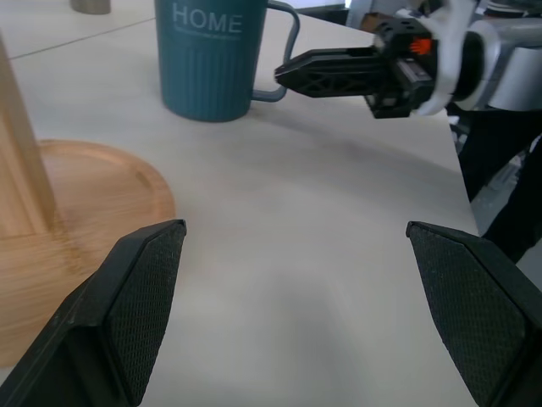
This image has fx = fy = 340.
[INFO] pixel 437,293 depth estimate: 9 cm
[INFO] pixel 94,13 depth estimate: 41 cm
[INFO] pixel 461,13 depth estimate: 19 cm
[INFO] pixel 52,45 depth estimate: 33 cm
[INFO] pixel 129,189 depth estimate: 18 cm
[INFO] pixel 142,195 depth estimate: 18 cm
